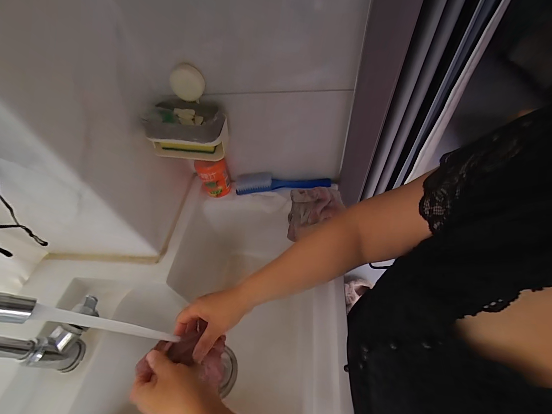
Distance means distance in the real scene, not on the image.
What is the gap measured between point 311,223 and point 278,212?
0.301 ft

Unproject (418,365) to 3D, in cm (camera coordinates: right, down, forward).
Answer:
(11.5, 12.7, 19.2)

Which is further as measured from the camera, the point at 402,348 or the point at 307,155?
the point at 307,155

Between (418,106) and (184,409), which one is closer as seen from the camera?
(184,409)

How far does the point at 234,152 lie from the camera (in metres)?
0.553

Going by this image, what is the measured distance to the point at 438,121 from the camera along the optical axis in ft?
2.404

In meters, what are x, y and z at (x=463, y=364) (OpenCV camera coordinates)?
(0.135, 0.113, 0.172)

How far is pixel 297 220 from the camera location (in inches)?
22.10

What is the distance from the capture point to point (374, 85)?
49.0cm

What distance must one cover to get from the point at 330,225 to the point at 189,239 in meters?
0.462

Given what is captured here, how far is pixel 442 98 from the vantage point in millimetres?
659

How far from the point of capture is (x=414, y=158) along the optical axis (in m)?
0.846

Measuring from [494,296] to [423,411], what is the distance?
3.80 inches

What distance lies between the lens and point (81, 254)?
512mm

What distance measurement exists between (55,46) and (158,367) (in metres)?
0.505

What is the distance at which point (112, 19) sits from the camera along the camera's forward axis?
14.50 inches

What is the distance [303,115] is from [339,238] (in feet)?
0.863

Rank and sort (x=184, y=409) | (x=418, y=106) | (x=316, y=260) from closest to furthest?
(x=184, y=409) → (x=316, y=260) → (x=418, y=106)

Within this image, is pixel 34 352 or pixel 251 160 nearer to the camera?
pixel 34 352

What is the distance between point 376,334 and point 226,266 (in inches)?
21.43

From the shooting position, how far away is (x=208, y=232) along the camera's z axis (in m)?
0.672

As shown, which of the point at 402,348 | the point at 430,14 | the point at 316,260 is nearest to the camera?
the point at 402,348

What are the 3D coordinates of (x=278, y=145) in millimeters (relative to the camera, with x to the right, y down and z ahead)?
(5, -138, 534)
